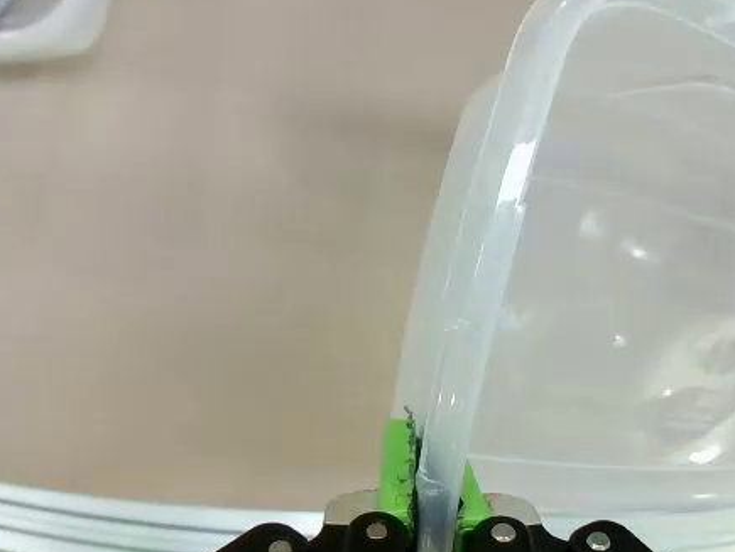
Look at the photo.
Relative to the camera, the spot at (164, 184) sits at a depth of 36.7 centimeters.
The spot at (234, 140) lies at a distance from the spot at (294, 507) of about 24.6 centimeters.
In this image, the depth of the spot at (234, 140) is roughly 37.0 centimeters.
The direct distance between the spot at (281, 151) and the spot at (205, 247) works out to 7.6 centimeters.
